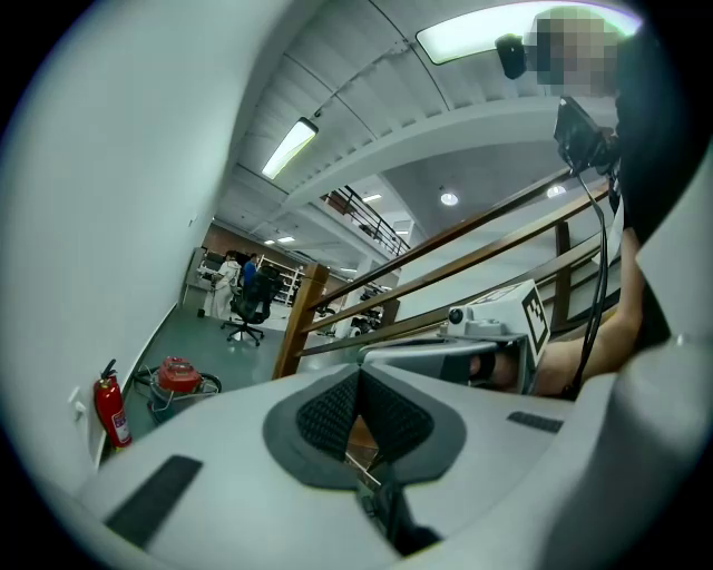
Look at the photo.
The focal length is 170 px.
[INFO] far object pixel <362, 154> vs pixel <312, 214>: pixel <312, 214>
[INFO] pixel <262, 206> depth (from camera) (centimeters): 370
[INFO] pixel <276, 214> distance from lens (centimeters): 364
[INFO] camera depth of pixel <320, 150> (centimeters): 171
[INFO] sensor-to-pixel <413, 314> distance (centimeters): 231
[INFO] range to pixel <340, 335> (centimeters): 435
[INFO] 3D distance between pixel <312, 214> and pixel <262, 206> (centimeters): 161
